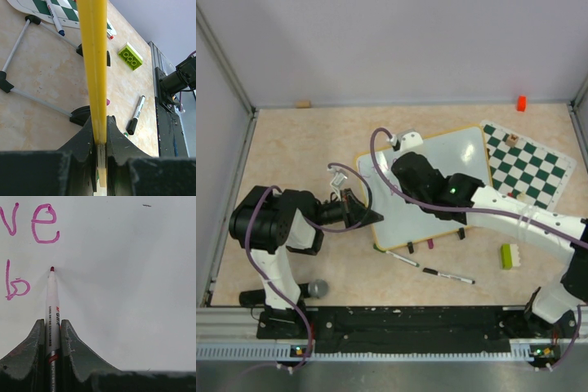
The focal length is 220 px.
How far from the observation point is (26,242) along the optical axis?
0.169 metres

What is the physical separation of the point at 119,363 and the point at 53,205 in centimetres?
20.3

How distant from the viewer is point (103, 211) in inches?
6.29

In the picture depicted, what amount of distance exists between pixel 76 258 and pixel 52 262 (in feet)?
0.069

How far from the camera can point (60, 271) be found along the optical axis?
0.189 m

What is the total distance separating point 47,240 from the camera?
0.170 m

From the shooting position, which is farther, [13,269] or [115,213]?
[13,269]

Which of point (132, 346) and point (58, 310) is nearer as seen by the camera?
point (58, 310)

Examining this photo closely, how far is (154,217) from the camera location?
16.7 cm

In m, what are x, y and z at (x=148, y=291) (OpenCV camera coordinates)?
(0.045, -0.003, 0.210)

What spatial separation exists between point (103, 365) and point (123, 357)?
206mm

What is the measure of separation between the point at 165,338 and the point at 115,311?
0.233 ft

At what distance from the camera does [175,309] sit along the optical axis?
0.227 meters

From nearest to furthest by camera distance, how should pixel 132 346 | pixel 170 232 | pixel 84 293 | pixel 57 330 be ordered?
pixel 57 330
pixel 170 232
pixel 84 293
pixel 132 346

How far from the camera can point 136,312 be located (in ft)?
0.739

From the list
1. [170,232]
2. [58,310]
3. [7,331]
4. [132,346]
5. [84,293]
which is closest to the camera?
[58,310]

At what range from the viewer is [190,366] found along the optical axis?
0.290 metres

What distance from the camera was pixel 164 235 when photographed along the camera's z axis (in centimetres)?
17.7

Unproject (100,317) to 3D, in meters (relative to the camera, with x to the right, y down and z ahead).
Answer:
(0.002, 0.024, 0.227)

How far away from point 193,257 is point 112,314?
8.7cm

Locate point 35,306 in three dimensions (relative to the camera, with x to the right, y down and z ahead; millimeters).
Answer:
(-62, 12, 213)

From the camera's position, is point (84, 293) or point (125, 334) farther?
point (125, 334)

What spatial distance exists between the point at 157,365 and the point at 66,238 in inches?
7.85
